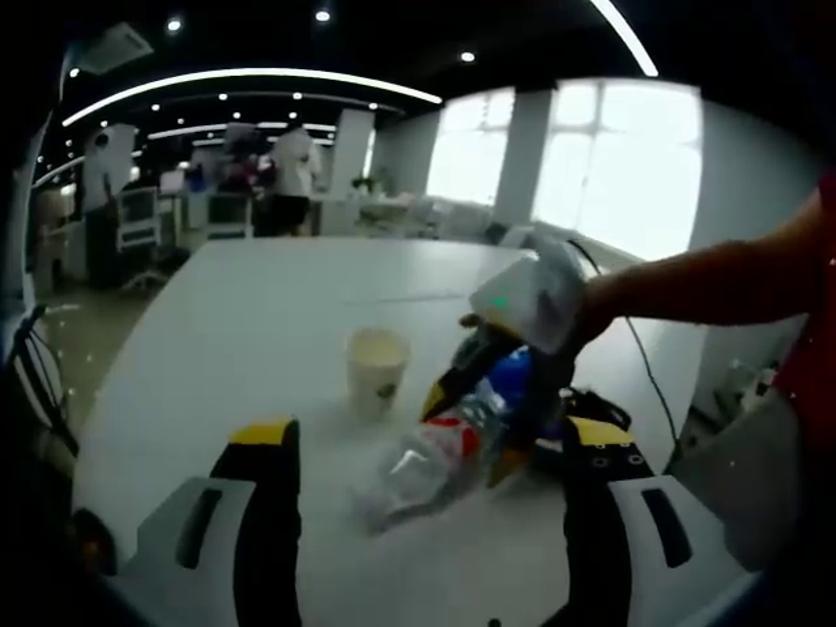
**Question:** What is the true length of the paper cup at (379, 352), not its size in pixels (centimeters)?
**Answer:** 9.8 cm

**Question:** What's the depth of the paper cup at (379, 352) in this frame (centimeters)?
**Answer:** 29.0 cm

